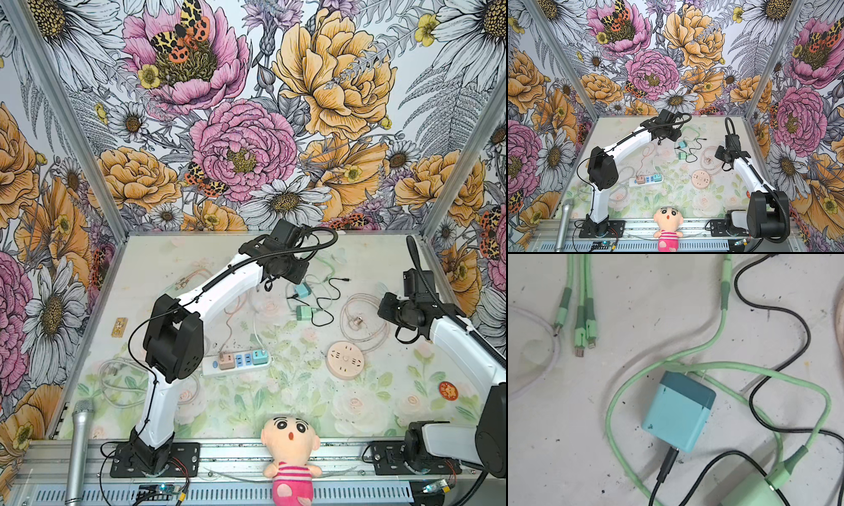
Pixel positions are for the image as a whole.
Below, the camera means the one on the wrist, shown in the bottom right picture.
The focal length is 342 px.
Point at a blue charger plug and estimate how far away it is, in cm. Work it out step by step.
Position in the image: (678, 411)
Edge pixels: (653, 398), (705, 424)
Span in pixels = √((705 - 653)² + (424 - 398)²) = 58 px
True span ≈ 4.0 cm
Depth = focal length × true span / span in pixels = 342 × 4.0 / 58 = 23.6 cm
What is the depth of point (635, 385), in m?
0.268
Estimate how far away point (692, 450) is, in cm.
26.0
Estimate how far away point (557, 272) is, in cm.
28.5
